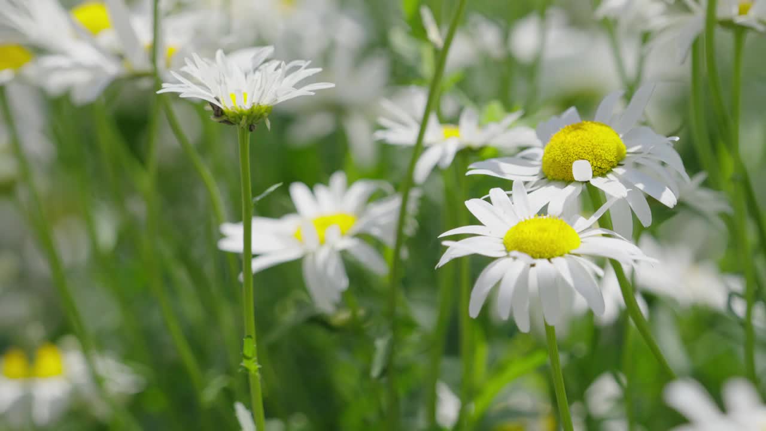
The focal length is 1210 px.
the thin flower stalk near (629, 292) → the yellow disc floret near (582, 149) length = 37 mm
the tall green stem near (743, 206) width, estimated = 4 mm
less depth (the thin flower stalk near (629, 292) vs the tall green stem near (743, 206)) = the thin flower stalk
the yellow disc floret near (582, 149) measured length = 20 mm
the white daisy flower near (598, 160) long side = 53 mm
